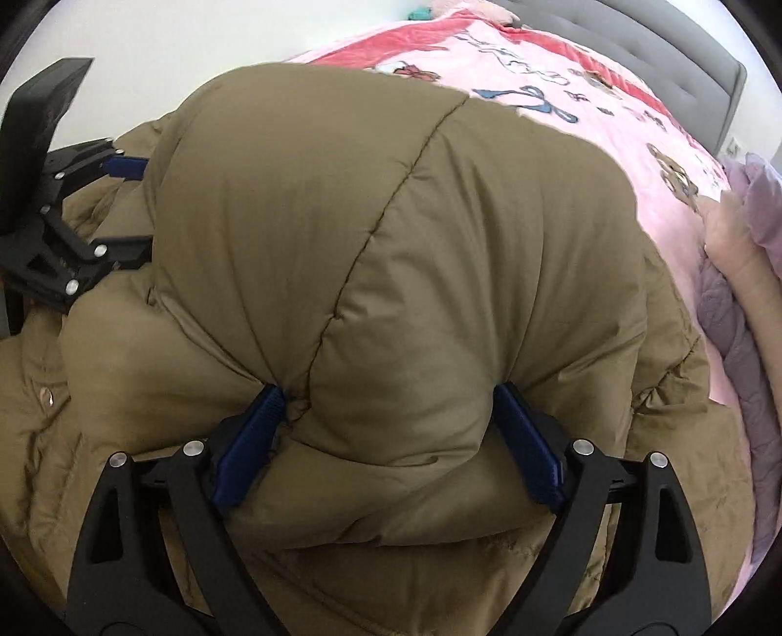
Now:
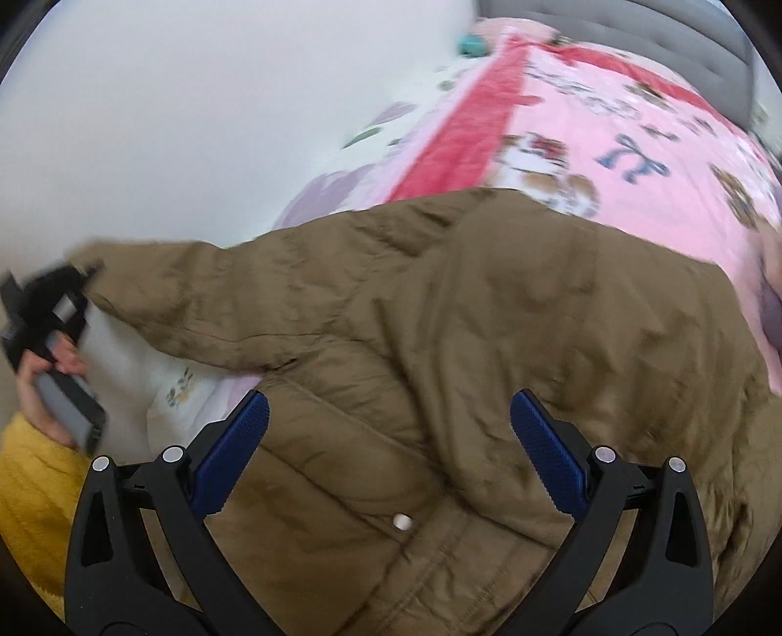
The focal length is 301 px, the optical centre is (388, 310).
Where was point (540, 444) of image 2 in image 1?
on the gripper
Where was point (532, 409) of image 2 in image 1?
on the gripper
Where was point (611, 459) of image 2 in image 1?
on the gripper
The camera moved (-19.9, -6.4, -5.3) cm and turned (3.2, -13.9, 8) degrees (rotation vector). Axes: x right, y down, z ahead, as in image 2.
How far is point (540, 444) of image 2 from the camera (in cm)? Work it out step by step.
Same point in image 1: it moves with the camera, so can't triangulate
Depth ≈ 8.0 cm
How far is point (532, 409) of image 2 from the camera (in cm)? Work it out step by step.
Same point in image 1: it moves with the camera, so can't triangulate
Depth ≈ 9.0 cm
